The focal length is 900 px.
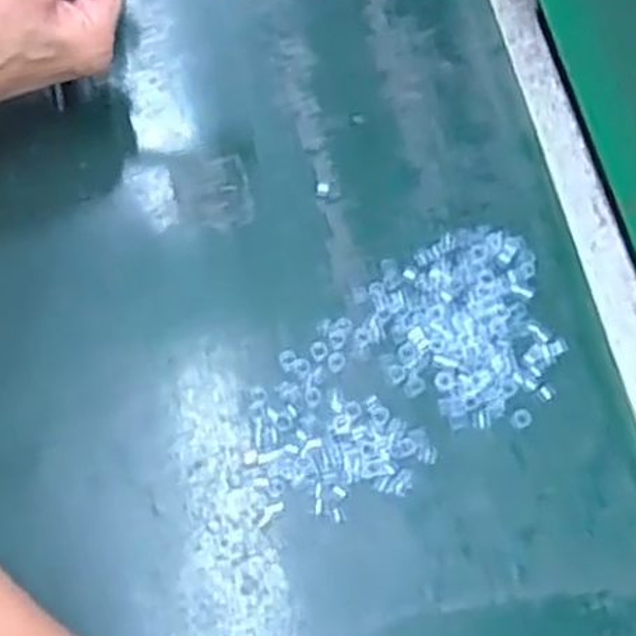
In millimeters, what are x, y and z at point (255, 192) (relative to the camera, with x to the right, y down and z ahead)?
(-37, -73, 517)

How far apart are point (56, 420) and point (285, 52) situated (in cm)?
26.8

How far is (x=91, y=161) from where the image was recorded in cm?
51.1

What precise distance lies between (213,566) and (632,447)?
0.226m

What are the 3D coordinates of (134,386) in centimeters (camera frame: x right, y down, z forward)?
(-9.7, 3.6, 46.3)

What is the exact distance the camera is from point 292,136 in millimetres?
534

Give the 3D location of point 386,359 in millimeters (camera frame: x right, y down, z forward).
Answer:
(35, 22, 483)

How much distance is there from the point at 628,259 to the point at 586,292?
0.038 metres

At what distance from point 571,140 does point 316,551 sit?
297 mm

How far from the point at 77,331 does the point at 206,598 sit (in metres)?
0.154

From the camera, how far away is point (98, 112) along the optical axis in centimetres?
52.7

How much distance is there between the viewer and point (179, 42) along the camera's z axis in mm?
550

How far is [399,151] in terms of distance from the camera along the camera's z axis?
53.7 cm

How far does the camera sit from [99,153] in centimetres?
51.5

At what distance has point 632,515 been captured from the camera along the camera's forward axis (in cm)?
46.8

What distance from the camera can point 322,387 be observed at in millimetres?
472

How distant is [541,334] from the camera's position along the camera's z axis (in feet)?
1.636

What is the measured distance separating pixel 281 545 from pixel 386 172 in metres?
0.224
